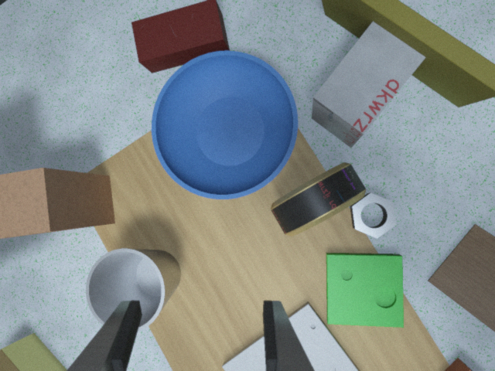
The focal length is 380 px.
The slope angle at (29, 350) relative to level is 90°.
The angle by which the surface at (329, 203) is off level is 8°.
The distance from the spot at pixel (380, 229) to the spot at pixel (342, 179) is 8.3 cm.
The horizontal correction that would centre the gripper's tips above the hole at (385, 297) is 12.3 cm.
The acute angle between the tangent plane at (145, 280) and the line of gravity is 90°.
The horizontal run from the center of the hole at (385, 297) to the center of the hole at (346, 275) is 4.2 cm.
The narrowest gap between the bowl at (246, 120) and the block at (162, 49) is 1.5 cm.
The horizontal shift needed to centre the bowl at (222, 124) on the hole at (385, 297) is 22.9 cm.
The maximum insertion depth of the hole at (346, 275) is 0.4 cm.
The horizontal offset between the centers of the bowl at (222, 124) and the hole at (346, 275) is 19.0 cm.
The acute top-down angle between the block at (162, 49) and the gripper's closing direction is 12°.
